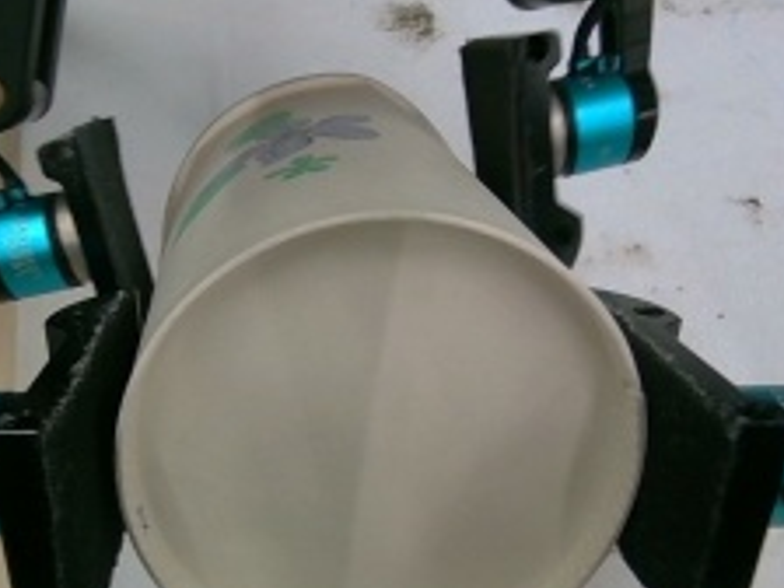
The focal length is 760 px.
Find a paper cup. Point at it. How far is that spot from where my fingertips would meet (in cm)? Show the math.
Where the fingertips would meet: pixel (353, 432), depth ≈ 11.2 cm
Paper cup: pixel (383, 414), depth ≈ 8.1 cm
Ahead = object depth - fingertip depth = 8.1 - 11.2 = -3.1 cm
Right of the fingertips ≈ 0.1 cm
Down from the fingertips ≈ -0.4 cm
Total distance = sqrt(ahead^2 + right^2 + down^2) = sqrt((-3.1)^2 + 0.1^2 + (-0.4)^2) = 3.1 cm
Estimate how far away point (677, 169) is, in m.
0.28
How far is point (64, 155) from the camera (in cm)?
11.0
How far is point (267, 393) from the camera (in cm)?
7.9
